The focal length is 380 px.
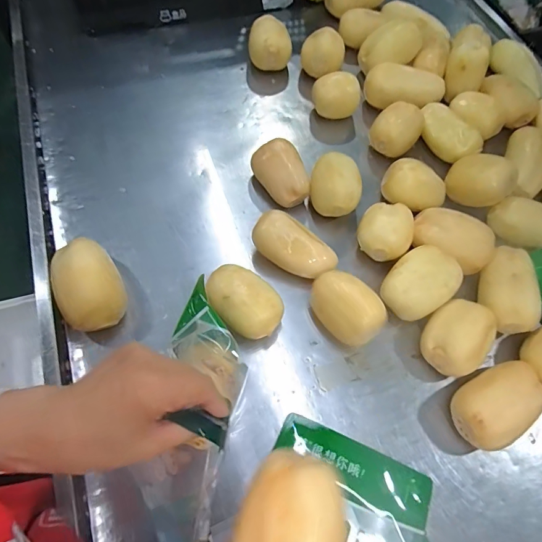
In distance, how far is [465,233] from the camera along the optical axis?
0.585 metres

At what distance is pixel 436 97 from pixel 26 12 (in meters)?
0.890

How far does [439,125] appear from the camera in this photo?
0.705 m

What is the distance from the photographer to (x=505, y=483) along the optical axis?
495 mm

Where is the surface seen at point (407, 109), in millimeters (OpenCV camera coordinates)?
(247, -293, 697)

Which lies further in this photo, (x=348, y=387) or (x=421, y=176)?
(x=421, y=176)

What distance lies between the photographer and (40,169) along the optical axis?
668 millimetres

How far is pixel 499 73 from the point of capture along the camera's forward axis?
0.773 meters

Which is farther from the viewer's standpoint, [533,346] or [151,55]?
[151,55]

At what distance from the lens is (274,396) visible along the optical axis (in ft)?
1.721

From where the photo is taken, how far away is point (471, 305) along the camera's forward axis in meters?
0.541

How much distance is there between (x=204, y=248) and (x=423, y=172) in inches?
14.91

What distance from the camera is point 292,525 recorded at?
0.734 ft

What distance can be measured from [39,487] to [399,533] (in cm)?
44.6

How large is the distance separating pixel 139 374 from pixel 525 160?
73.0 cm

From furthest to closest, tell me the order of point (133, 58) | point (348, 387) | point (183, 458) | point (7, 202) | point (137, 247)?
1. point (7, 202)
2. point (133, 58)
3. point (137, 247)
4. point (348, 387)
5. point (183, 458)

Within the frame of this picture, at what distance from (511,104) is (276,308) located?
61.9cm

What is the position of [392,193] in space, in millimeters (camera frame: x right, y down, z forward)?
(208, -133, 656)

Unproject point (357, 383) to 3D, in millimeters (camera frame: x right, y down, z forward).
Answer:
(122, 159, 543)

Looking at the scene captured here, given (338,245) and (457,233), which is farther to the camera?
(338,245)

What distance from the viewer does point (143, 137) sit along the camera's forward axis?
28.43 inches

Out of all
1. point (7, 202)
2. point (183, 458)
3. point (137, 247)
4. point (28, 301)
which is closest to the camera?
point (183, 458)

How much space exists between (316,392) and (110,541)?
30.0cm
